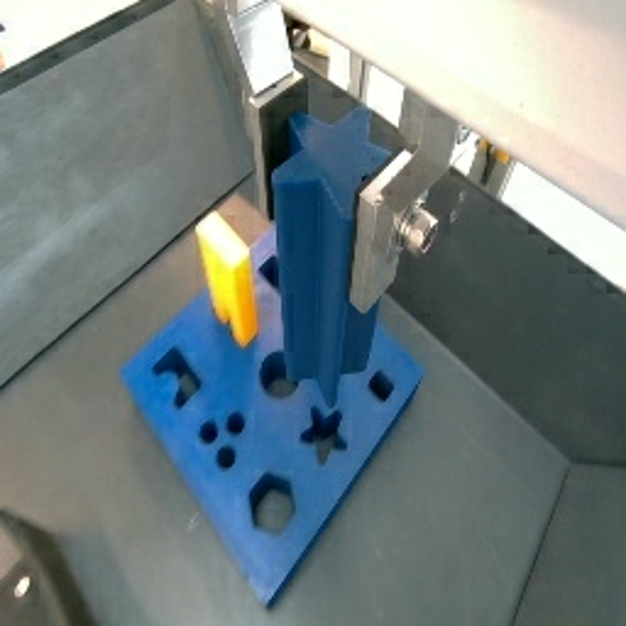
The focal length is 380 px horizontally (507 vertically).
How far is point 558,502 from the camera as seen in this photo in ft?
1.28

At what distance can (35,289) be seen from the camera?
45.1 cm

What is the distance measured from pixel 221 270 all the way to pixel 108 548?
23.5 centimetres

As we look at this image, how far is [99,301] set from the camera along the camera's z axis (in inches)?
19.24

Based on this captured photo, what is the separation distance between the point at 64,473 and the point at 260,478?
0.716 feet

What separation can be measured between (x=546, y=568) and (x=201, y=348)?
37.7 centimetres

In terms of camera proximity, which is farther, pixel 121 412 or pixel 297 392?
pixel 121 412

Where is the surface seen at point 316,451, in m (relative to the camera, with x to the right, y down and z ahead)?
(0.011, 0.110, 0.403)

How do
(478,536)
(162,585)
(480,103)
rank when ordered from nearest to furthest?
(480,103), (162,585), (478,536)

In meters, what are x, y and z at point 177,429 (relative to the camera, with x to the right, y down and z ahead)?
(-0.126, 0.085, 0.372)

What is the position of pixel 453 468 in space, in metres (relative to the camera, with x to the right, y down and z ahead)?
(0.160, 0.127, 0.412)

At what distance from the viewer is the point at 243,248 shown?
340 millimetres

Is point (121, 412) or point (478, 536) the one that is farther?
point (121, 412)

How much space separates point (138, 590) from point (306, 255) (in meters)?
0.34

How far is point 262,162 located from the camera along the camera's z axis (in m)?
0.14

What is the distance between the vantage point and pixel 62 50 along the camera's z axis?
470 millimetres

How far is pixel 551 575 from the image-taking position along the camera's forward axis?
1.153 ft

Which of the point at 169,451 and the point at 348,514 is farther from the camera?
the point at 348,514

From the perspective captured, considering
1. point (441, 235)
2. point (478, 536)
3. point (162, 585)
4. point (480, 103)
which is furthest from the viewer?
point (441, 235)

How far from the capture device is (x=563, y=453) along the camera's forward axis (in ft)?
1.37

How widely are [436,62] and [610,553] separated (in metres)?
0.40

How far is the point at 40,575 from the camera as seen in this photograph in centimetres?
30.9

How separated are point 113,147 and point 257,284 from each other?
24.1cm
